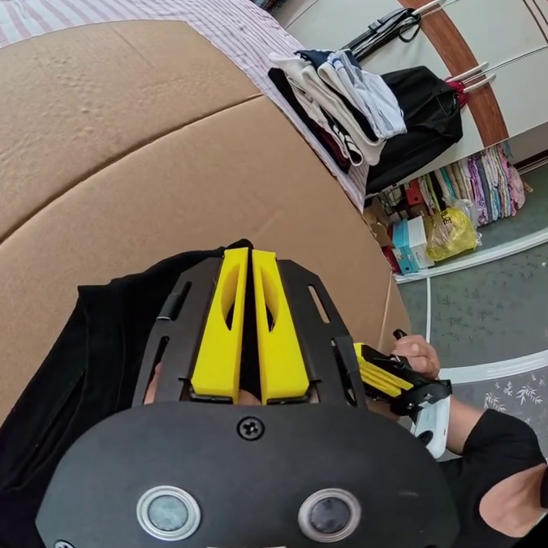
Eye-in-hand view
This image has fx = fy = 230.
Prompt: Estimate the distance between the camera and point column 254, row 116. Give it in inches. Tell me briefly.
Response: 14.3 in.

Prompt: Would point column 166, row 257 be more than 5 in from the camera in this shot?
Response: yes

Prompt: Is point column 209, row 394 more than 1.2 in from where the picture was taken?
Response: yes

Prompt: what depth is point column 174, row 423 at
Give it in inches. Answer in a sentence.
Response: It's 1.9 in away.

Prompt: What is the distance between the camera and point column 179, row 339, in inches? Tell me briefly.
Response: About 2.9 in from the camera.

